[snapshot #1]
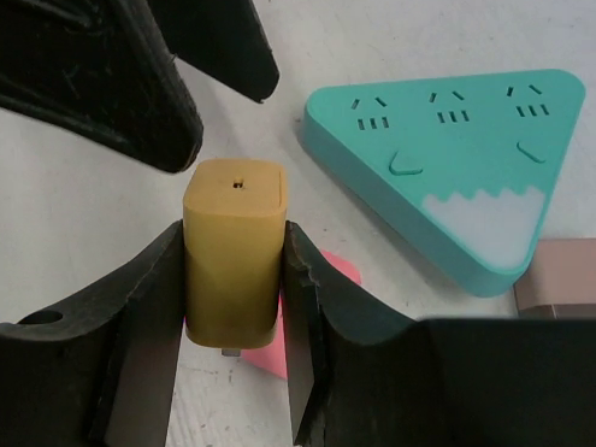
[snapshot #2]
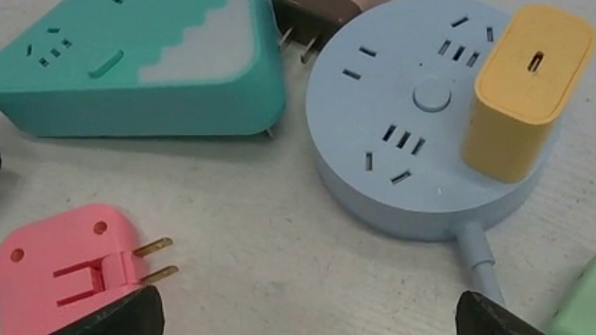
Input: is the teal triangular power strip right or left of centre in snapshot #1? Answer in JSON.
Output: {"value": "right"}
